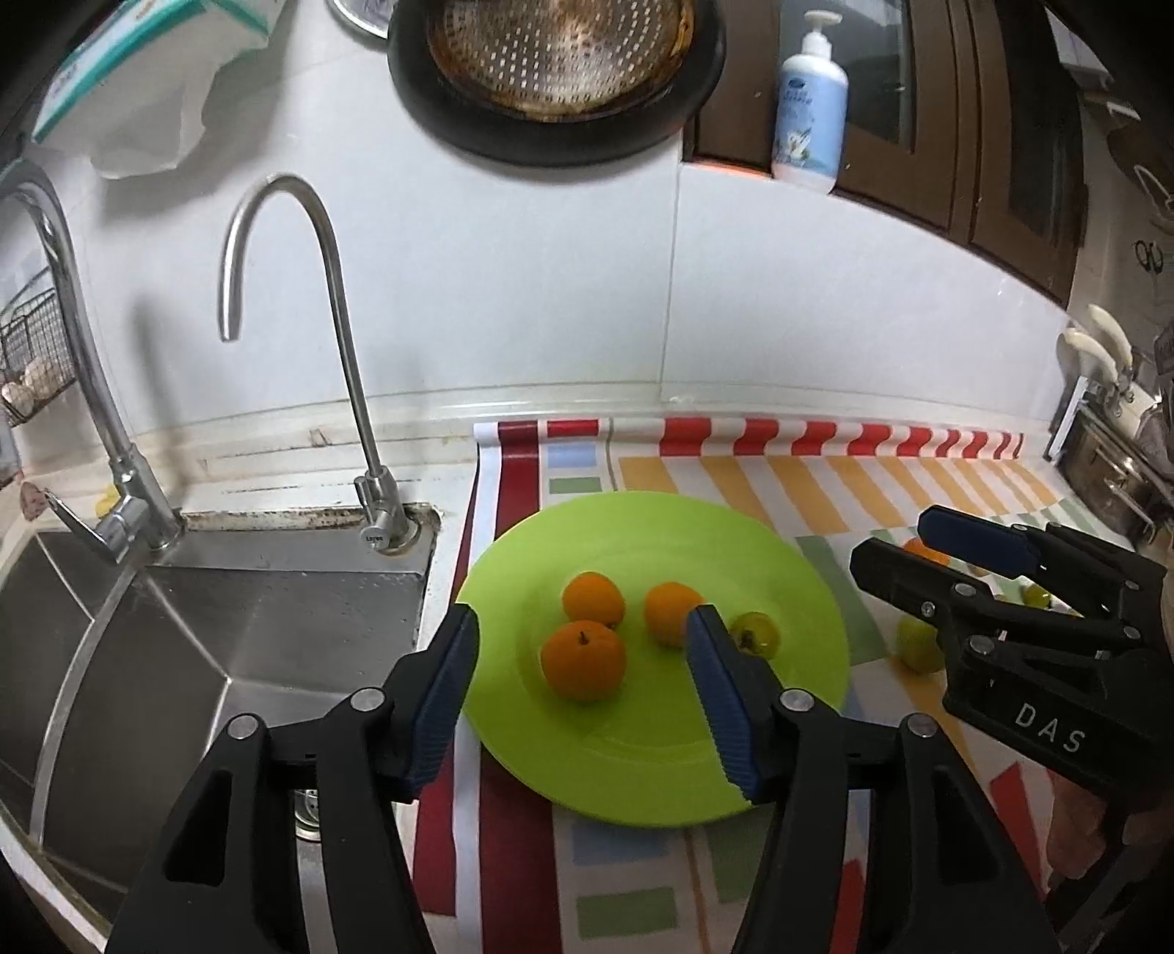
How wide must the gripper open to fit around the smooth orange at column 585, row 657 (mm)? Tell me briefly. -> Close to 40 mm.
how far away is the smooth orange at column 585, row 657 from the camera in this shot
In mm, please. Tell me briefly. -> Roughly 194 mm from the viewpoint.
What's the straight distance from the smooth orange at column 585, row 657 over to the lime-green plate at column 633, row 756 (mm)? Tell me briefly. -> 53 mm or so.
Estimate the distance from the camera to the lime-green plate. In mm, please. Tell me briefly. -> Maybe 181 mm.
